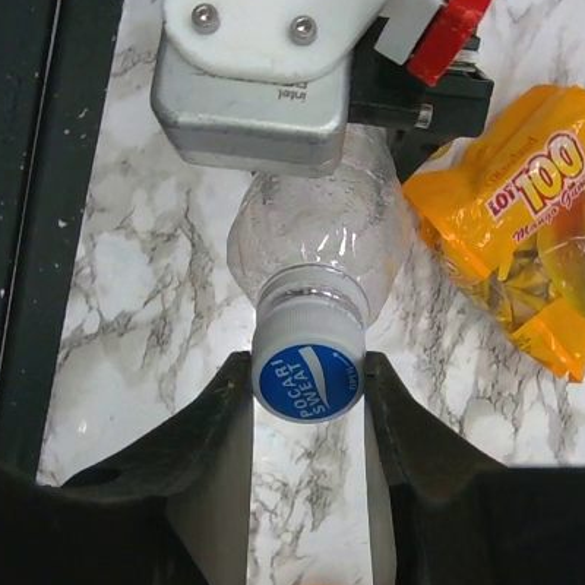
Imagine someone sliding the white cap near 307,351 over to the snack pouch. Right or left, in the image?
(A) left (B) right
B
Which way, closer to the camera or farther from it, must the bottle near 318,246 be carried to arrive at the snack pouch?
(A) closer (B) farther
B
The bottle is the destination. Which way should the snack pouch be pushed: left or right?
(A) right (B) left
B
